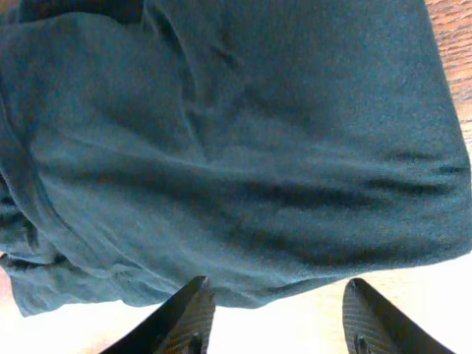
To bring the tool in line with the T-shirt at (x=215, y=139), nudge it left.
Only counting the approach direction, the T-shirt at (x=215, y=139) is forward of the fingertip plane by 8.7cm.
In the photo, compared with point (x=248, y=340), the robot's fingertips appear higher.
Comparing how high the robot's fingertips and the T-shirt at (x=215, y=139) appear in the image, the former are lower.
